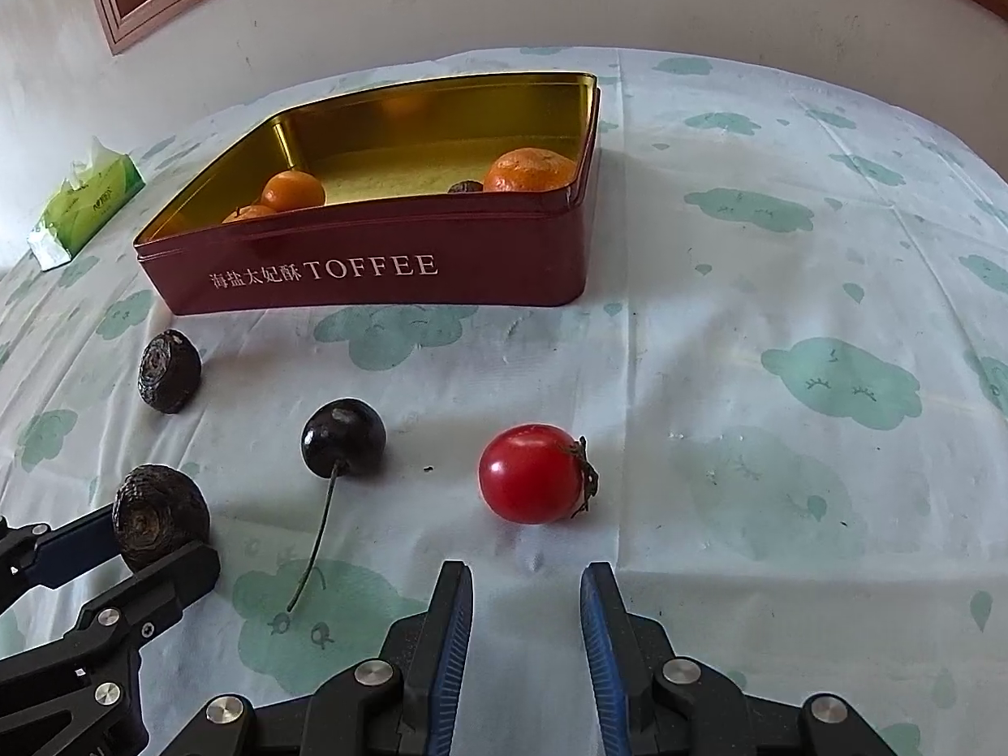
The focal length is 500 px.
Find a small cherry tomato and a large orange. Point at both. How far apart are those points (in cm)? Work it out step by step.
Small cherry tomato: pixel (534, 475), depth: about 12.9 cm
Large orange: pixel (525, 167), depth: about 17.2 cm
Gap in the image plane: about 11.6 cm
Depth gap = 17.2 - 12.9 = 4.3 cm
Distance = sqrt(gap in the image plane^2 + depth gap^2) = sqrt(11.6^2 + 4.3^2) = 12.4 cm
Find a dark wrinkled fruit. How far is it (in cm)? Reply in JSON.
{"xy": [160, 508], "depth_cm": 13.2}
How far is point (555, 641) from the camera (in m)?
0.125
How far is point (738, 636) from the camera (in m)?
0.120
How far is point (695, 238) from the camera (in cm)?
21.5
